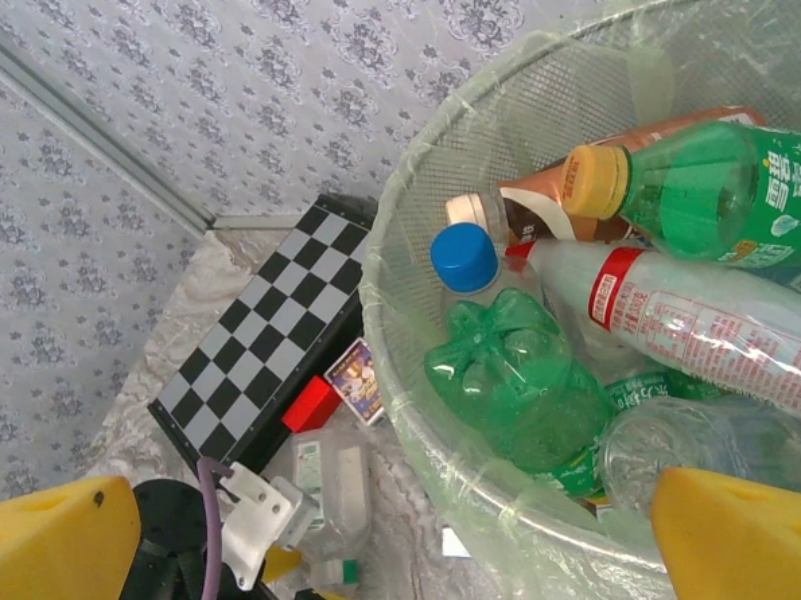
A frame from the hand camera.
Question: Suppose a light puff of air blows the green bottle near [720, 191] slightly toward the camera's left. Do the green bottle near [720, 191] and the yellow cap near [595, 174] end up further apart or closer together?
Answer: closer together

Question: Which direction word would mislead someone about where the yellow cap near [595, 174] is relative to the blue cap near [463, 257], right or left?
Answer: left

Question: Splitting the image down the middle, would the right piece hold less or more of the green bottle near [720, 191] than the left piece?
Answer: more

